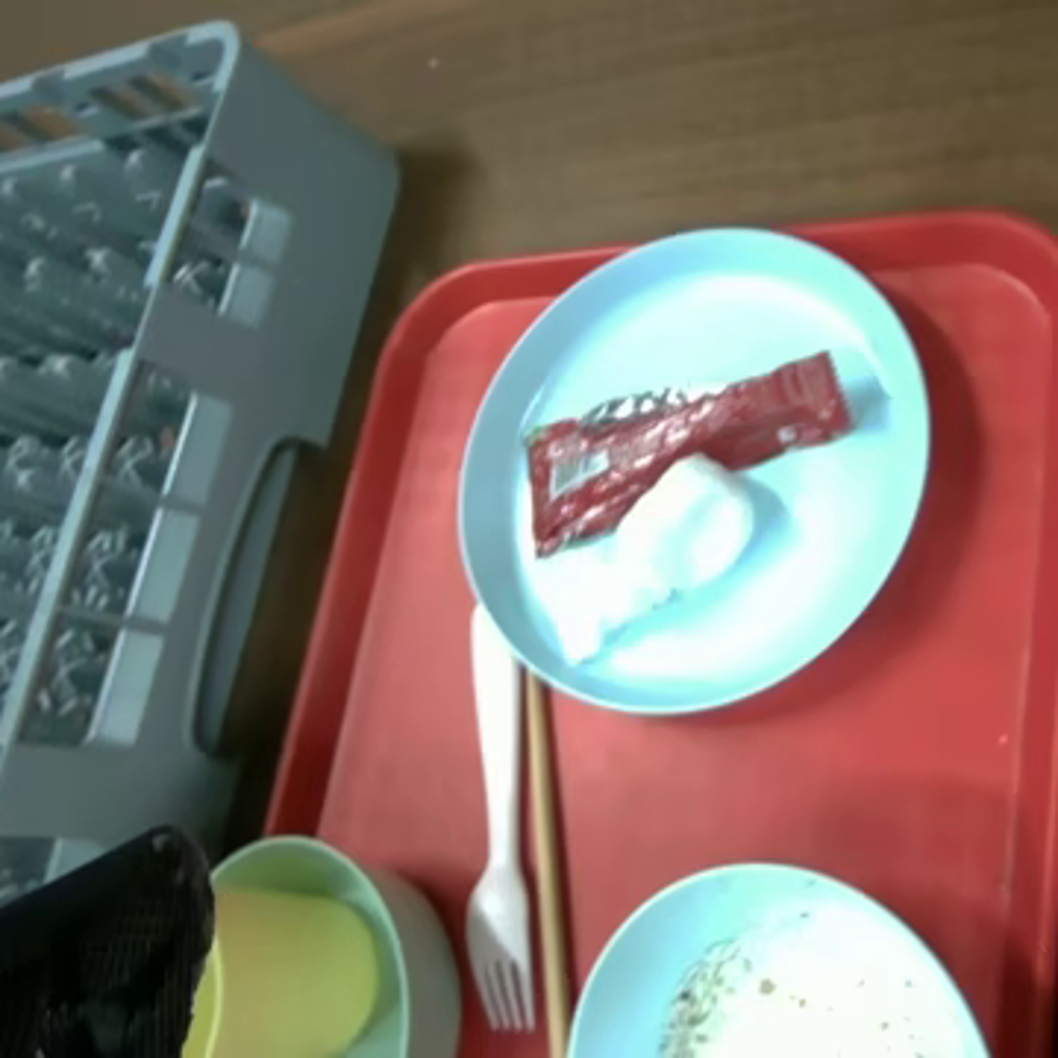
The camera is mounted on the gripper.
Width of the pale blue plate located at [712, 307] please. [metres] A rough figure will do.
It measures about 0.18 metres.
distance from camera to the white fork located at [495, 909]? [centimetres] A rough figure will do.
Approximately 34 centimetres.
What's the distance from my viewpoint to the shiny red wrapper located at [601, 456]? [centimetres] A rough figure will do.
Looks like 37 centimetres.
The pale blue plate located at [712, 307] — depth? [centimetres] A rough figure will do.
Roughly 36 centimetres from the viewpoint.
